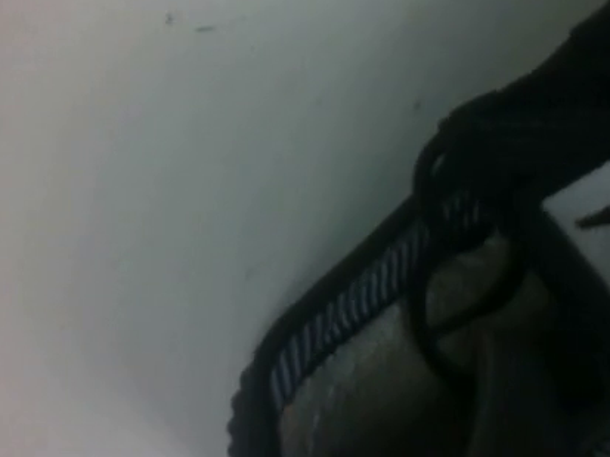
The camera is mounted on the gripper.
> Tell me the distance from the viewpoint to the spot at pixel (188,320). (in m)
Looks like 0.273 meters.
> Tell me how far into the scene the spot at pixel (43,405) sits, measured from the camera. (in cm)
Its depth is about 28.1 centimeters.
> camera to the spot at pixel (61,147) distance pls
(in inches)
Its depth is about 11.1 inches.
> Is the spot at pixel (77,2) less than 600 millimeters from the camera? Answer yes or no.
yes
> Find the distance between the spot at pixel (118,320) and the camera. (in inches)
Looks like 10.9 inches.
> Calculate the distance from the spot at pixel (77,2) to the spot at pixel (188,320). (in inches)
My estimate is 4.1 inches.
